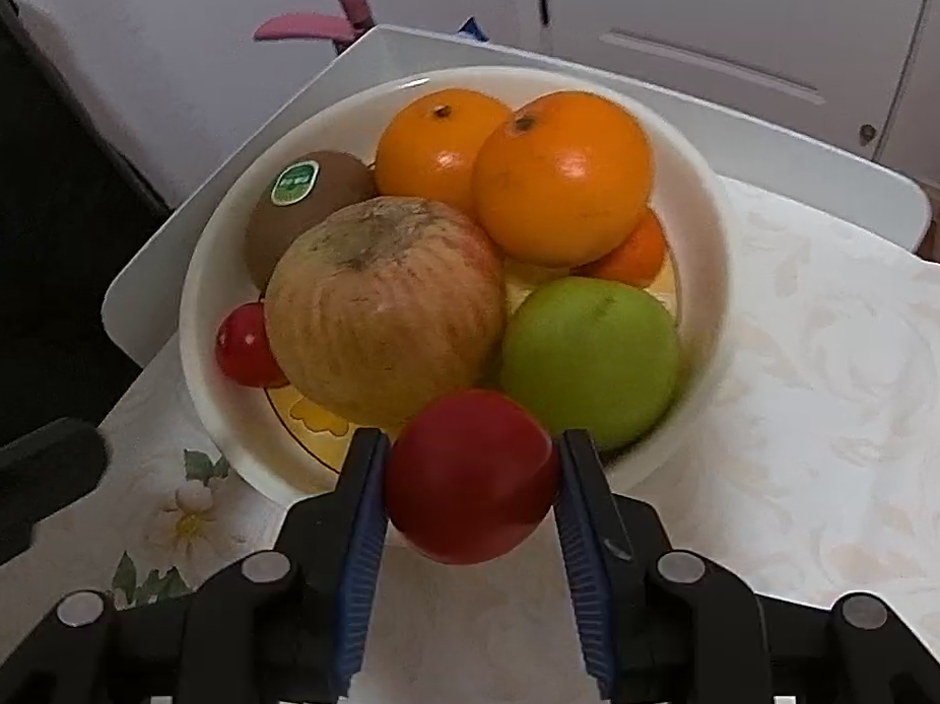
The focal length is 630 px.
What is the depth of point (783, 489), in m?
0.17
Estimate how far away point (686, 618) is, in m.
0.07
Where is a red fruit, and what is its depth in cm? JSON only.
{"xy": [471, 476], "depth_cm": 10.5}
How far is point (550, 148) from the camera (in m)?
0.17
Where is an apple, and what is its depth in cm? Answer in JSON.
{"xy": [385, 306], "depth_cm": 15.6}
